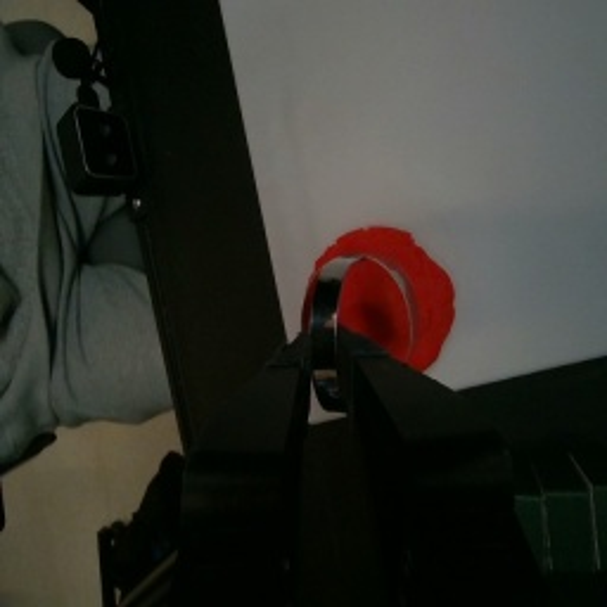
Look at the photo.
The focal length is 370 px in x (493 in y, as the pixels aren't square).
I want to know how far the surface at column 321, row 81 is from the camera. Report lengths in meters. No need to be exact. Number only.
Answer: 0.25
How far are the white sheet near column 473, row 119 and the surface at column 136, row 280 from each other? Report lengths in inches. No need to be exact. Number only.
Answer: 19
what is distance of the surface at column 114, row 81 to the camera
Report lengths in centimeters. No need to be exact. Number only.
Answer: 31
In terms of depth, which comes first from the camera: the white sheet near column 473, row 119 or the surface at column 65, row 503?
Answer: white sheet near column 473, row 119
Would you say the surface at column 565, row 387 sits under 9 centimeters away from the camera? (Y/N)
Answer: N
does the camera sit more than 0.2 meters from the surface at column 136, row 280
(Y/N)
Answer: Y
